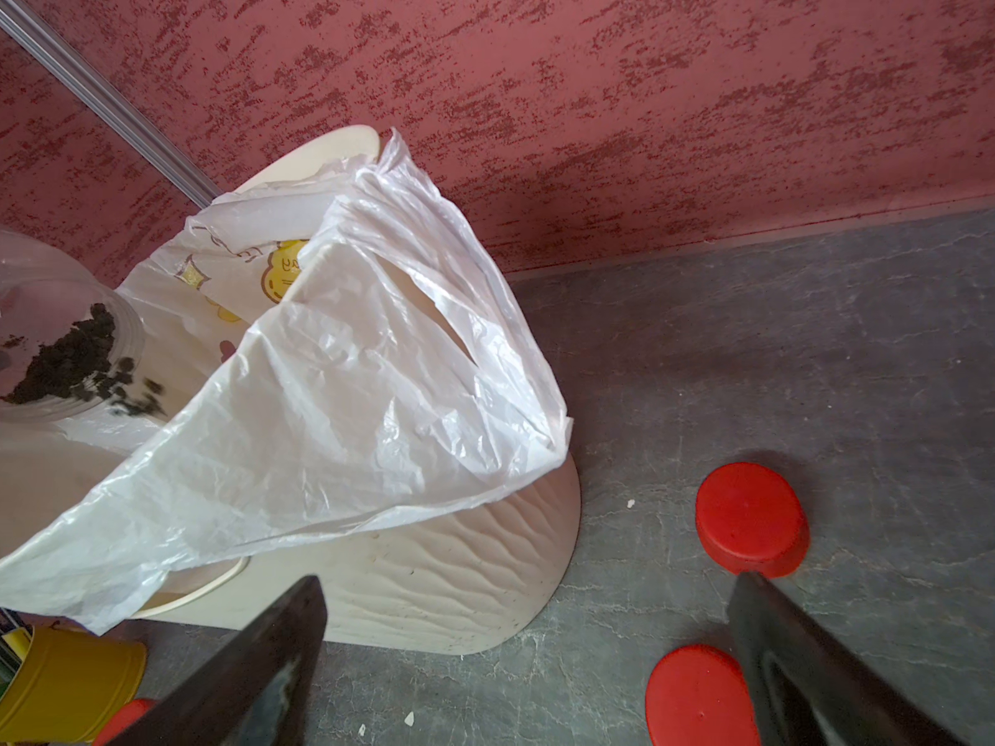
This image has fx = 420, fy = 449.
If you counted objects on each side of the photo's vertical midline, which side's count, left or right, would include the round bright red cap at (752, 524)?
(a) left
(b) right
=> b
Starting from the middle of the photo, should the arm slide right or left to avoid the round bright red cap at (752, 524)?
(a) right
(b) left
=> b
